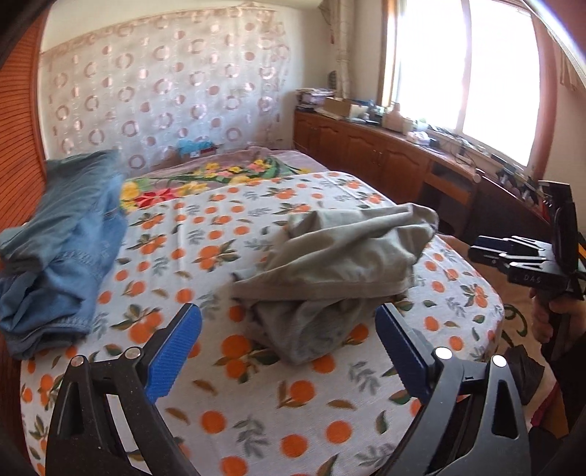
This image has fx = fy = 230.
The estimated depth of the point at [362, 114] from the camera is 62.3 inches.
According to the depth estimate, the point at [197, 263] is 10.8 inches from the camera.
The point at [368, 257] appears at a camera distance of 7.9 inches.
